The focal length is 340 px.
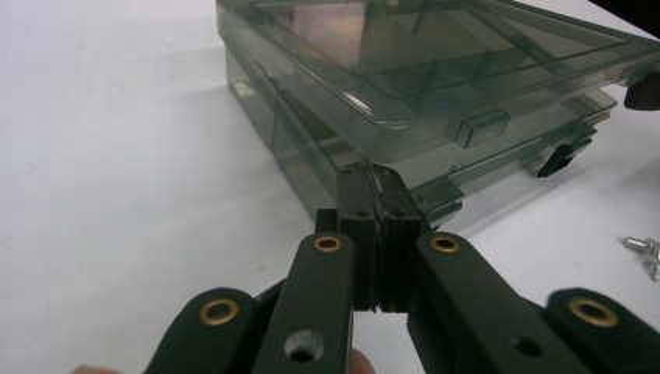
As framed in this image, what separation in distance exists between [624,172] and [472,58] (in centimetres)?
13.9

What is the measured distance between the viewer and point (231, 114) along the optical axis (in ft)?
0.610

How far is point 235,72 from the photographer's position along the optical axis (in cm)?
17.8

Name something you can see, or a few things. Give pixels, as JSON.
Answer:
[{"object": "box", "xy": [435, 63]}]

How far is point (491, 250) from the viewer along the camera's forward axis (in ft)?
0.547

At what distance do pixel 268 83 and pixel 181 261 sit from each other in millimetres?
82

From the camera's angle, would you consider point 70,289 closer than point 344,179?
No

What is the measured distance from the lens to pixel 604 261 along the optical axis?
0.586 feet

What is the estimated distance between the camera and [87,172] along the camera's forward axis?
146 mm

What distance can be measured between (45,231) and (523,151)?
8.18 inches

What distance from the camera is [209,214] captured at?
14.6 cm

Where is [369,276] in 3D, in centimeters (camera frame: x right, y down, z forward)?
(0.9, 2.0, 7.7)

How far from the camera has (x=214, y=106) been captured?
18.7 centimetres

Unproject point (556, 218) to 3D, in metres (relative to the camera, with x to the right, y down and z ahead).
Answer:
(0.129, 0.018, 0.191)

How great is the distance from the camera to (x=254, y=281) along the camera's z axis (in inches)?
5.21

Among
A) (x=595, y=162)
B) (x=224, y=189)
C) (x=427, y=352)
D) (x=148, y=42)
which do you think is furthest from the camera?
(x=595, y=162)

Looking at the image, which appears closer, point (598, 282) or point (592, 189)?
point (598, 282)

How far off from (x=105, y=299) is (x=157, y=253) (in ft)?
0.075
